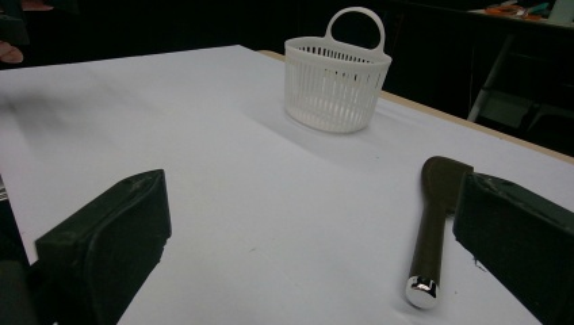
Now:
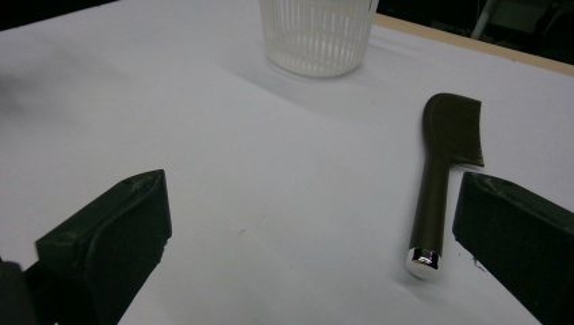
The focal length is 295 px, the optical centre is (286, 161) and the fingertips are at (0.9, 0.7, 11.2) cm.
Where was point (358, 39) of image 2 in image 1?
[365, 107]
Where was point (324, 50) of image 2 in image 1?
[336, 112]
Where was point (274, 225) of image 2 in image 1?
[282, 247]
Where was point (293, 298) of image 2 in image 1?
[297, 313]
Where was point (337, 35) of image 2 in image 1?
[348, 102]
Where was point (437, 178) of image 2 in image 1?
[435, 221]
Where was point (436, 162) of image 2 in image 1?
[433, 209]
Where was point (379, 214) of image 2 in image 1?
[381, 248]
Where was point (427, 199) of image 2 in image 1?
[425, 237]
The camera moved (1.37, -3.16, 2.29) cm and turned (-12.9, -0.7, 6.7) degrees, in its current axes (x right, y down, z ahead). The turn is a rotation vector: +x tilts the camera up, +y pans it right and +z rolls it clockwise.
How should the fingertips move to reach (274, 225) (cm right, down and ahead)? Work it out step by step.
Match in image 1: (282, 247)
Lens distortion: small
Without the rotation = (282, 247) rotated by (12.9, 0.7, -6.7) degrees = (292, 178)
Disparity in y = 178 - 225 = -47 px
Pixels from centre = 178 - 161 = 17 px
Depth = (focal length · move down - pixels from centre · move ahead) / disparity = (295 · (-3.16) - 17 · 2.29) / (-47) = (-932.2 - 38.93) / (-47) = -971.13 / (-47) = 20.7 cm
Right of the camera = (x - centre x) · depth / focal length = (274 - 286) · 20.7 / 295 = -0.8 cm
Down from the camera = (y - centre y) · depth / focal length = (225 - 161) · 20.7 / 295 = 4.5 cm
From the fingertips = (right, down, depth) - fingertips = (-0.8, 4.5, 20.7) - (0.9, 0.7, 11.2) = (-1.7, 3.8, 9.5) cm
If I closed now, would that point be between the fingertips? no
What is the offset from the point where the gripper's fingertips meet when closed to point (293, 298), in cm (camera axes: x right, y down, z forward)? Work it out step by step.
Match in image 1: (297, 313)
Lens distortion: small
Without the rotation = (297, 313) rotated by (12.9, 0.7, -6.7) degrees = (312, 234)
Disparity in y = 234 - 298 = -64 px
Pixels from centre = 234 - 161 = 73 px
Depth = (focal length · move down - pixels from centre · move ahead) / disparity = (295 · (-3.16) - 73 · 2.29) / (-64) = (-932.2 - 167.17) / (-64) = -1099.37 / (-64) = 17.2 cm
Right of the camera = (x - centre x) · depth / focal length = (293 - 286) · 17.2 / 295 = 0.4 cm
Down from the camera = (y - centre y) · depth / focal length = (298 - 161) · 17.2 / 295 = 8.0 cm
From the fingertips = (right, down, depth) - fingertips = (0.4, 8.0, 17.2) - (0.9, 0.7, 11.2) = (-0.5, 7.3, 6.0) cm
If I closed now, would that point be between the fingertips? no
